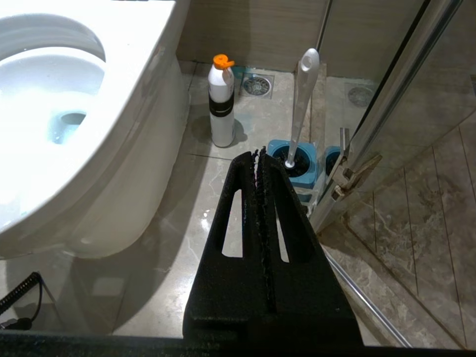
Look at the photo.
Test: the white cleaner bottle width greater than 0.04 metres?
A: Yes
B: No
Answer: A
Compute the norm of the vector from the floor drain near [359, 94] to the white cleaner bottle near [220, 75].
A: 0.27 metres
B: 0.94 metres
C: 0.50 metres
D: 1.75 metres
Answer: C
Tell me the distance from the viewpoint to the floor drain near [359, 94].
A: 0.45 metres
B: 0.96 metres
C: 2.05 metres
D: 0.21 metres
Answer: B
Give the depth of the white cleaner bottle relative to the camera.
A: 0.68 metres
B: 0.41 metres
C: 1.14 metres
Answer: A
